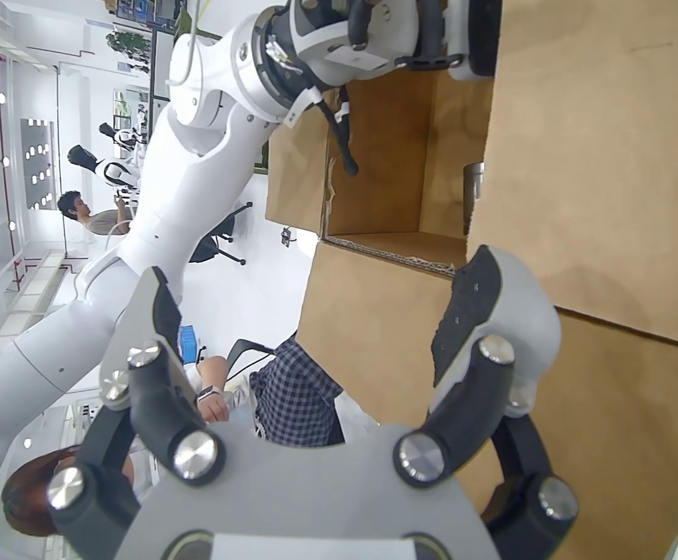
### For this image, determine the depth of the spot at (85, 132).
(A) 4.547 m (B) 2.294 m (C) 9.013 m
A

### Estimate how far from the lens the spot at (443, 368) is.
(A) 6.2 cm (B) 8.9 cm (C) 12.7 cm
B

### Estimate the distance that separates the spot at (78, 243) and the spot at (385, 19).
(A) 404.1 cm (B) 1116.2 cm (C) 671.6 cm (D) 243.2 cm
C

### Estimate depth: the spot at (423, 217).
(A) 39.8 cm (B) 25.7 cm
A

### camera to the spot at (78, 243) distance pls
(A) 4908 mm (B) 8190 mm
A

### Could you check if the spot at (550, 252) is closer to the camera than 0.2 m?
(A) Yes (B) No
A

